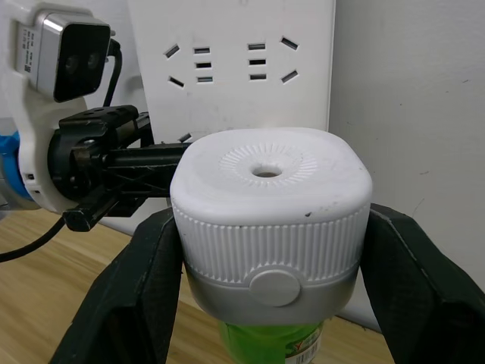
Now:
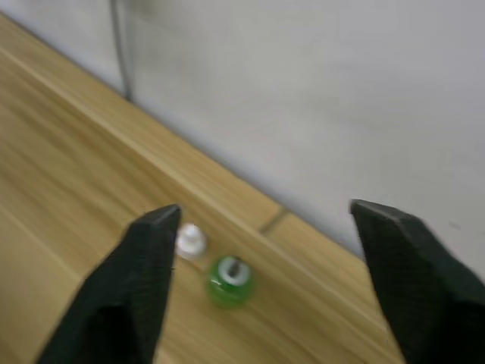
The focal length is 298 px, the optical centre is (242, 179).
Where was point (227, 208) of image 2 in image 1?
out of view
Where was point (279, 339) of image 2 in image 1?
out of view
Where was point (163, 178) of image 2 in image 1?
out of view
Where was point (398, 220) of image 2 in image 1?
on the gripper
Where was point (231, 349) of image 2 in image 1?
out of view
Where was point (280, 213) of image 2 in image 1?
out of view
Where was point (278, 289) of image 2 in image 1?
out of view
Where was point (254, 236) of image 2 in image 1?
out of view
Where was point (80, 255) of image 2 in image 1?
out of view
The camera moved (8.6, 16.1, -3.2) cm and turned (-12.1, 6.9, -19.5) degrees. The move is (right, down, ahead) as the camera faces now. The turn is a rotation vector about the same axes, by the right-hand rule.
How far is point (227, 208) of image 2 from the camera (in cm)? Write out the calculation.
Same point in image 1: out of view, so can't triangulate
Estimated depth ≈ 34.2 cm
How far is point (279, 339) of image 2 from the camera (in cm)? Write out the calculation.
Same point in image 1: out of view, so can't triangulate
Estimated depth ≈ 27.0 cm
